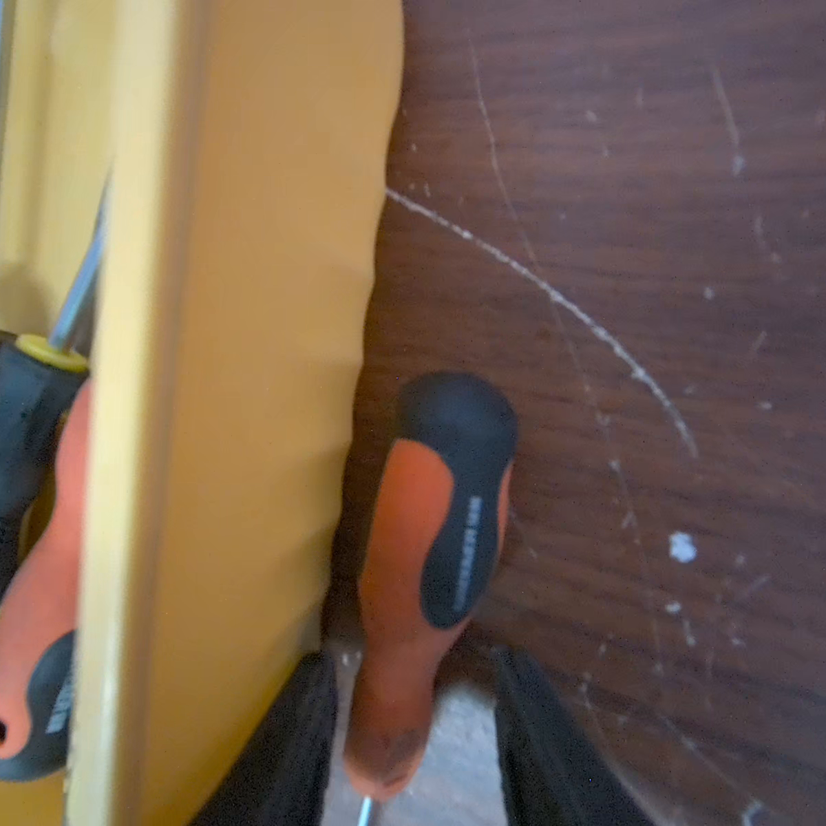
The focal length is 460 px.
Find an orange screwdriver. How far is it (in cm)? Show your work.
Location: (440, 509)
Opposite edges: (358, 587), (471, 610)
Span in pixels = √((471 - 358)² + (610 - 587)²) = 115 px
Real span ≈ 2.1 cm
Distance from the camera = focal length × real span / span in pixels = 460 × 2.1 / 115 = 8.4 cm
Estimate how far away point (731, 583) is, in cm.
8.3
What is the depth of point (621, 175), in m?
0.086
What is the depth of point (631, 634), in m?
0.089
